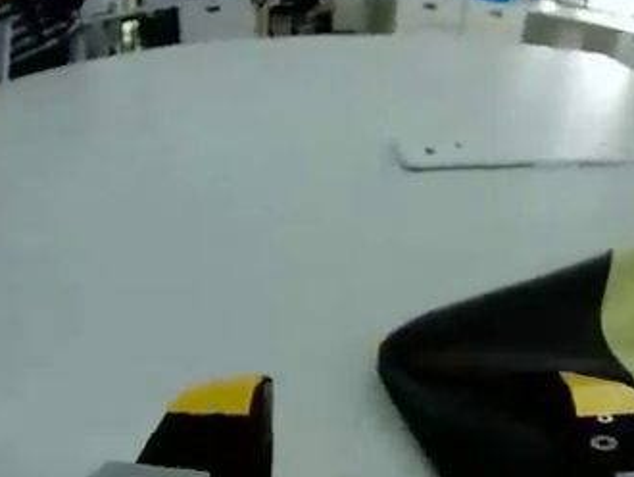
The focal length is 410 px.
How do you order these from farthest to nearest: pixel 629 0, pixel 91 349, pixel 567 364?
1. pixel 629 0
2. pixel 91 349
3. pixel 567 364

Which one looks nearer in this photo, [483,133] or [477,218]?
[477,218]

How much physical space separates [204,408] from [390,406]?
0.109 metres

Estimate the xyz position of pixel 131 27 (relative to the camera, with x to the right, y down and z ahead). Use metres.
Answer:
(-1.148, -1.157, 1.971)

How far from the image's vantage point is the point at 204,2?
188.7 centimetres

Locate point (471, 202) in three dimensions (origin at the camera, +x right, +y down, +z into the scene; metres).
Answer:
(0.121, -0.028, 0.304)

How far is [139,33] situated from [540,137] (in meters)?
2.361

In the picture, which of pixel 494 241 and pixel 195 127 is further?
pixel 195 127

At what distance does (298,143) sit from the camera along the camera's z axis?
1.286ft

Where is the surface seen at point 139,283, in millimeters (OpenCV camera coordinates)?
(-119, 31, 252)

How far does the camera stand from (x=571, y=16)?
2.022 meters

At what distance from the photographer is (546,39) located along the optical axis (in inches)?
84.38

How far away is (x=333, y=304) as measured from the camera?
231mm

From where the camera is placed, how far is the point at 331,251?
0.881ft

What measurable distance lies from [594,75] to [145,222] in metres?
0.823

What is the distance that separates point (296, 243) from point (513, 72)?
561 mm

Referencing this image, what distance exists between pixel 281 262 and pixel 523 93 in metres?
0.471

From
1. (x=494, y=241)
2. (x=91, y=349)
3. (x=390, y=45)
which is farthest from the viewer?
(x=390, y=45)

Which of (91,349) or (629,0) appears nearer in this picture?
(91,349)

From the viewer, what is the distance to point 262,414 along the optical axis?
0.096 m

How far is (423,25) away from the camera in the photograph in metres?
1.941

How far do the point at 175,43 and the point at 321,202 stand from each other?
7.111 feet

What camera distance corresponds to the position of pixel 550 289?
206mm
